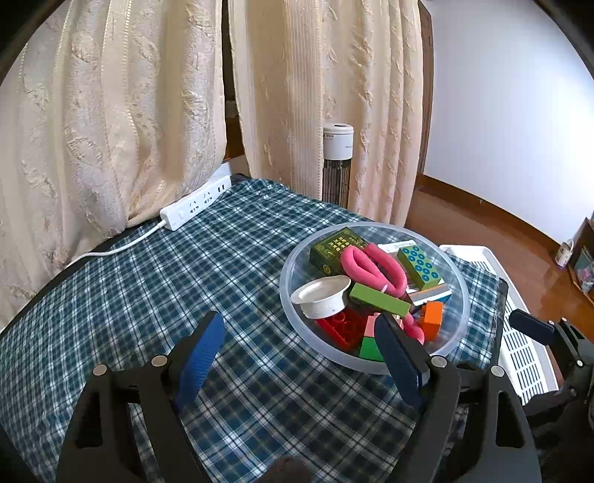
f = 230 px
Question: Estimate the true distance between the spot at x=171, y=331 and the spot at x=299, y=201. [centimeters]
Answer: Around 33.4 centimeters.

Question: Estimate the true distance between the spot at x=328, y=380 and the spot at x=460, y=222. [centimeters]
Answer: Around 216.6 centimeters.

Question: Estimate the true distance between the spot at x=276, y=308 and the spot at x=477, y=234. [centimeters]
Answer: Around 210.7 centimeters.

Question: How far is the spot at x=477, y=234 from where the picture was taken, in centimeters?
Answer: Approximately 157.5 centimeters.

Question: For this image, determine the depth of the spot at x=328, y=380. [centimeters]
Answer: Its depth is about 18.8 centimeters.

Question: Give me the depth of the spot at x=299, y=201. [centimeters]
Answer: Looks like 45.4 centimeters.

